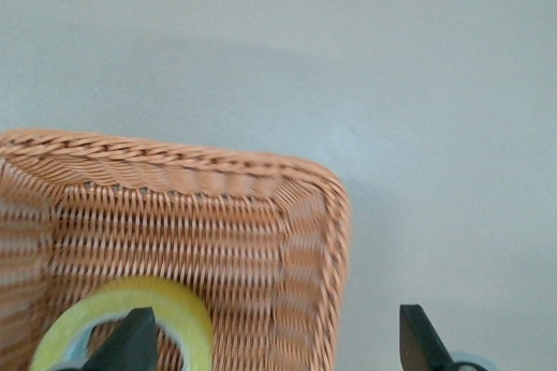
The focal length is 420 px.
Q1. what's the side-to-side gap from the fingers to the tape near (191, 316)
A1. 66 millimetres left

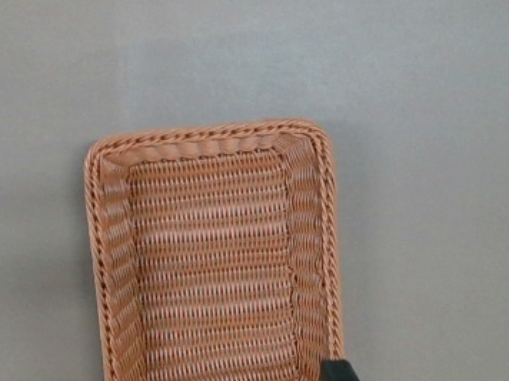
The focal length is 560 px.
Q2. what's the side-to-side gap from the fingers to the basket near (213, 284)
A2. 35 millimetres right

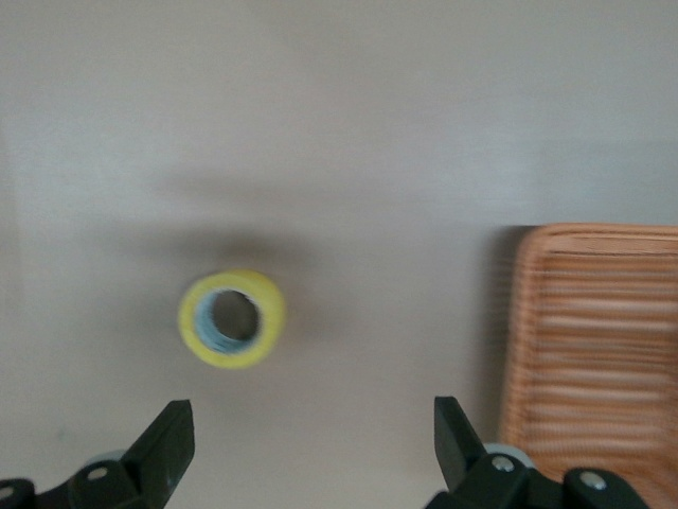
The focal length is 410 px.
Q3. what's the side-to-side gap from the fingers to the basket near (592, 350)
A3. 306 millimetres right

